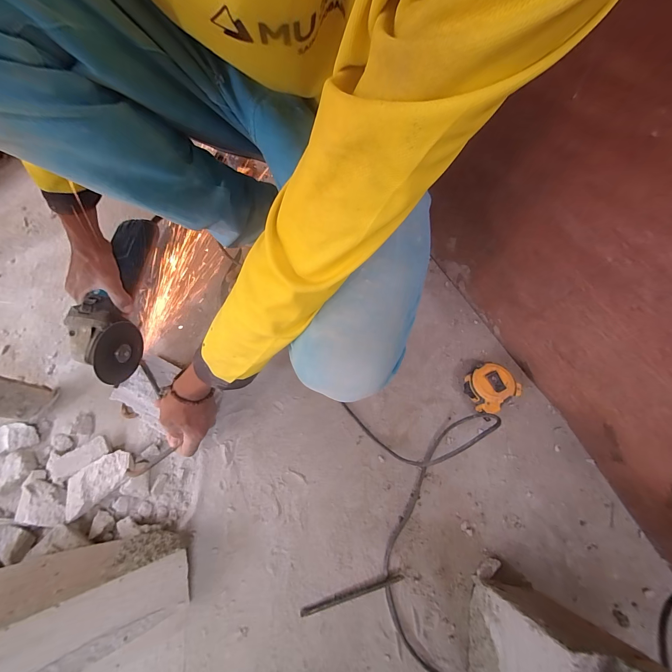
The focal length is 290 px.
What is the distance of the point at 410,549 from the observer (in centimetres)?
44.0

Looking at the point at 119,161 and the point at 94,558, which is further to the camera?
the point at 94,558

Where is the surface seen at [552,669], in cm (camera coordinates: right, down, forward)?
(20.1, 30.9, 26.9)

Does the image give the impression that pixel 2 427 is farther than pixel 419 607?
Yes

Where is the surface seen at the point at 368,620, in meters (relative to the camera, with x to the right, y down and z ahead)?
(0.045, 0.401, 0.408)

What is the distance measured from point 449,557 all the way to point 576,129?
631mm

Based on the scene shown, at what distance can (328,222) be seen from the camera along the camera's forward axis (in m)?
0.196

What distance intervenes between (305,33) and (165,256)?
0.475 meters

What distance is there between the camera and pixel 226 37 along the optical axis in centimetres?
20.1

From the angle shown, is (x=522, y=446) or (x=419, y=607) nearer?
(x=419, y=607)

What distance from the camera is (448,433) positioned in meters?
0.499

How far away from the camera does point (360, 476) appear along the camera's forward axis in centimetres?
47.7

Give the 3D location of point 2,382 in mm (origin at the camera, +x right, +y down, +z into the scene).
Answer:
(-498, 69, 433)

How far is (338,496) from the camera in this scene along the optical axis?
1.529 feet

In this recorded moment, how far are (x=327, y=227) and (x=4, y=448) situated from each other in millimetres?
654

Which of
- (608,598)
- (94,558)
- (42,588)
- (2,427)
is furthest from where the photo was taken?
(2,427)

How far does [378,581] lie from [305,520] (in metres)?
0.132

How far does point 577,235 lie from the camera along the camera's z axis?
1.316 feet

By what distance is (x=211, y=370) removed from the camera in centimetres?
33.4

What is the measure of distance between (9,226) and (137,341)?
0.499 metres

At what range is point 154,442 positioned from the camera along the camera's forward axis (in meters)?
0.489

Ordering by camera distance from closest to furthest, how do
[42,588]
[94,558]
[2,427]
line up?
[42,588], [94,558], [2,427]

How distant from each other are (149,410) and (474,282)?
0.622 meters
